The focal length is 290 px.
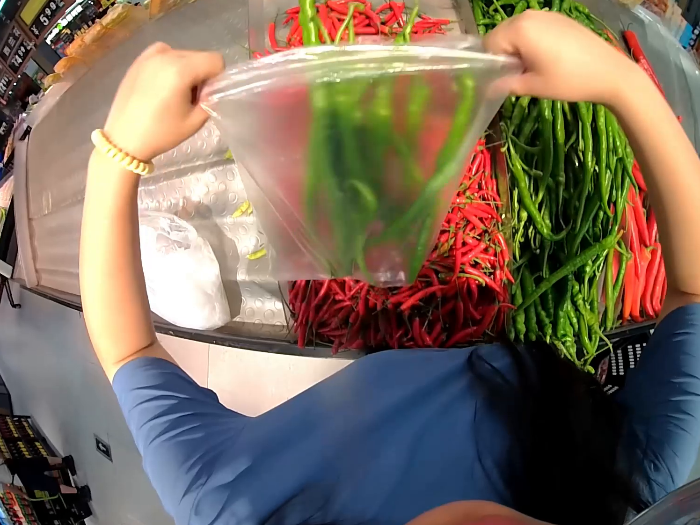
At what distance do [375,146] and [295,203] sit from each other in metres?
0.11

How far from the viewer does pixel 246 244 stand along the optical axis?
1.770 feet

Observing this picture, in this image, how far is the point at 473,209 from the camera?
0.40 meters

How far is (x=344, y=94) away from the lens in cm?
23.2

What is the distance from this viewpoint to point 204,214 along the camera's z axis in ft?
1.74

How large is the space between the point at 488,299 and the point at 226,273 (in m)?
0.48

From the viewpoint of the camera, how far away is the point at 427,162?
0.30 meters

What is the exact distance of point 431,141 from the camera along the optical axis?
282 mm

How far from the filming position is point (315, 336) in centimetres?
47.2

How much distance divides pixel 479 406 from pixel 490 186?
1.100 feet

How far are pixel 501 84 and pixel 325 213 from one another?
0.24 m

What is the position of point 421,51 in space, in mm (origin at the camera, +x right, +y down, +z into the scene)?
(48, -140, 149)

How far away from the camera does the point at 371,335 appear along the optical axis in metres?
0.45

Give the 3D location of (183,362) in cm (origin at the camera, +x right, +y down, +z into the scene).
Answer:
(-106.5, 65.3, 154.3)

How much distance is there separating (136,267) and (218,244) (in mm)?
343

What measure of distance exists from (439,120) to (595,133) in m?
0.29

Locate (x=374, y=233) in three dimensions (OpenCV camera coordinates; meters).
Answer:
(0.031, -0.037, 0.368)

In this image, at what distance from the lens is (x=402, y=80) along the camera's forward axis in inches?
9.50
